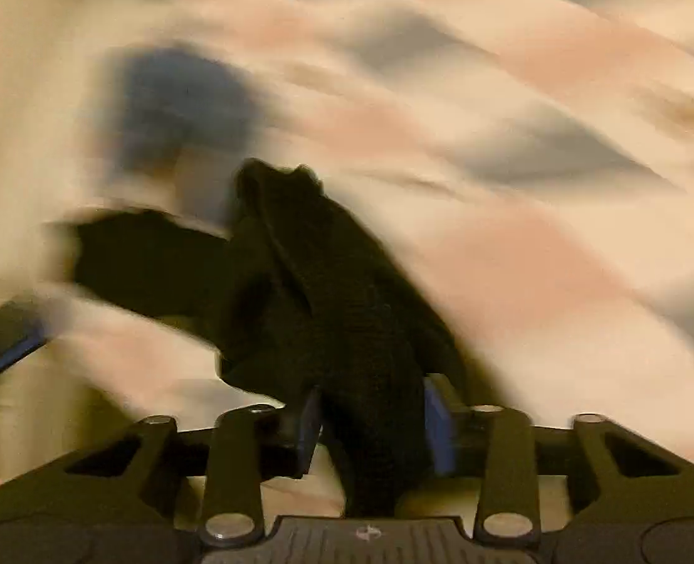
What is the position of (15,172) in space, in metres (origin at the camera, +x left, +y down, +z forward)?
(0.889, -0.287, 0.999)

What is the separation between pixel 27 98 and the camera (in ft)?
3.215

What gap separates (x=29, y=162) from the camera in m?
0.976

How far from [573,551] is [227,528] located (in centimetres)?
4.7

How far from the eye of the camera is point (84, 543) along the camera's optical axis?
50mm

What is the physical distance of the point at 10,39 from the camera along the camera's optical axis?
89.3 cm

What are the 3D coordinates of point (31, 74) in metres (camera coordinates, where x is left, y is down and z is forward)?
(0.862, -0.554, 0.968)

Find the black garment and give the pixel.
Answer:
(312,290)

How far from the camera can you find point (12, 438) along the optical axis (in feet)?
3.015

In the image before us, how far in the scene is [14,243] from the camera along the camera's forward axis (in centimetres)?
95.8

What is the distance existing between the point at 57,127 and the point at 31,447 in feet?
2.576

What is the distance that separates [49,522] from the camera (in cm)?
5.2

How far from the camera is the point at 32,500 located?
0.056m

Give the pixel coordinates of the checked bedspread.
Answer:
(594, 121)
